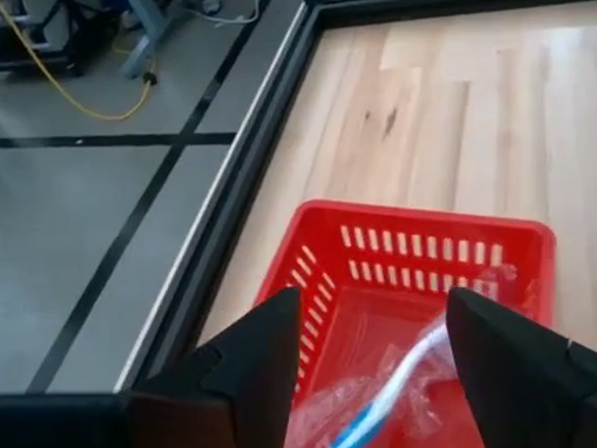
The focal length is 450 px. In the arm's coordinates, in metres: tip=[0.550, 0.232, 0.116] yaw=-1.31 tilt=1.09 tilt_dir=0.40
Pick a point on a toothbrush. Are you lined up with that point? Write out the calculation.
Toothbrush: at (367, 422)
Spot straight below the gripper: (420, 423)
Offset right in the picture: about -0.017 m
Offset up in the picture: about -0.005 m
Picture right, in the arm's axes = (cos(yaw), sin(yaw)) = (cos(-1.31), sin(-1.31)) = (0.258, -0.966)
Picture up, in the arm's axes = (-sin(yaw), cos(yaw)) = (0.966, 0.258)
Move = offset right * picture right + offset up * picture up = -0.017 * (0.258, -0.966) + (-0.005) * (0.966, 0.258) = (-0.009, 0.015) m
Target = tip + move = (0.550, 0.232) + (-0.009, 0.015) = (0.541, 0.247) m
Distance to move = sqrt((-0.009)^2 + 0.015^2) = 0.017 m
Lined up (within 0.02 m)? 0.017 < 0.02, so yes
